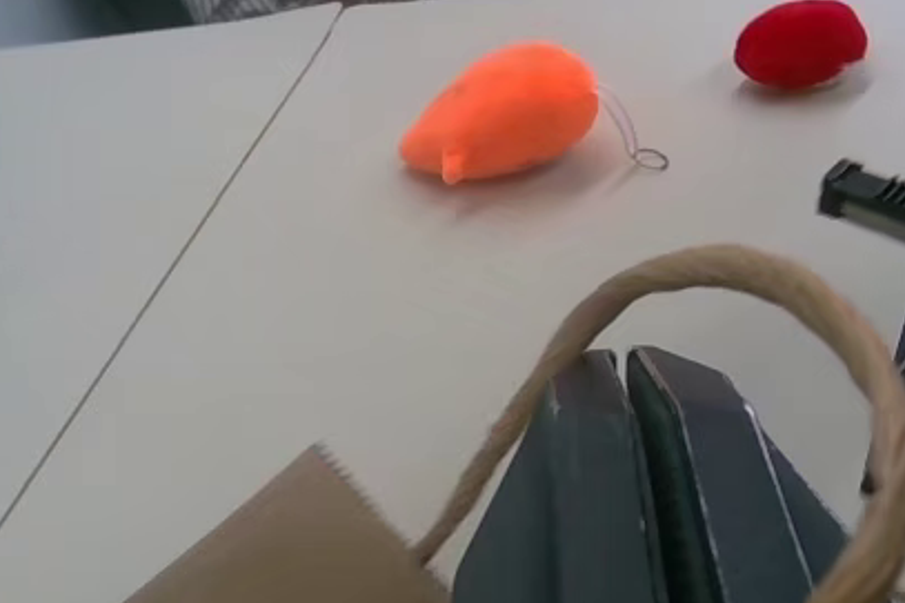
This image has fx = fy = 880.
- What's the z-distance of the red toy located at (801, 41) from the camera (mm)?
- 485 mm
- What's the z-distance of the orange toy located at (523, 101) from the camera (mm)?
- 462 mm
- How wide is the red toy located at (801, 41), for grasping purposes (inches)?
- 2.6 in
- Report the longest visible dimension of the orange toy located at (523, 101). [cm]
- 11.2 cm
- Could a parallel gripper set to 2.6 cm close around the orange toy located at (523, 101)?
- nope
